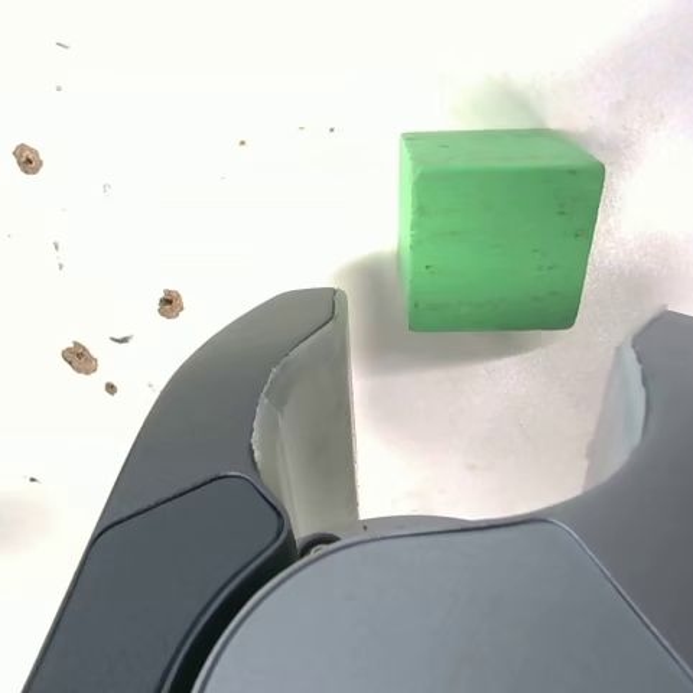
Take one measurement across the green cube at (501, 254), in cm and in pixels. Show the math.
Physical span ≈ 5.2 cm
Opposite edges: (501, 129), (501, 331)
Span in the image = 331 - 129 = 202 px
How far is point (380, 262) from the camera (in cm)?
16.9
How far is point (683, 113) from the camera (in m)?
0.145
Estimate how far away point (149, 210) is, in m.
0.162
